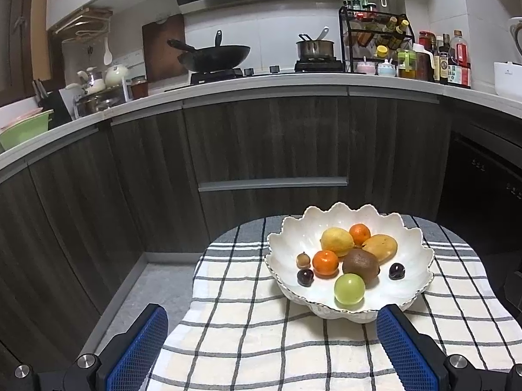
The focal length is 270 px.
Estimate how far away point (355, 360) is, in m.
0.32
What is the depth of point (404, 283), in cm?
40.9
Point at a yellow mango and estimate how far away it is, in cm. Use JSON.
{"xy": [380, 247], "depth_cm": 45.4}
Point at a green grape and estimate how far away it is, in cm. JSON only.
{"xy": [349, 289], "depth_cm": 37.3}
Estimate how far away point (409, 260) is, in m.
0.43
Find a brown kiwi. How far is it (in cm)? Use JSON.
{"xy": [361, 264], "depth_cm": 40.8}
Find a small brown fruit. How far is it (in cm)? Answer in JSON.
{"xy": [303, 260], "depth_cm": 46.9}
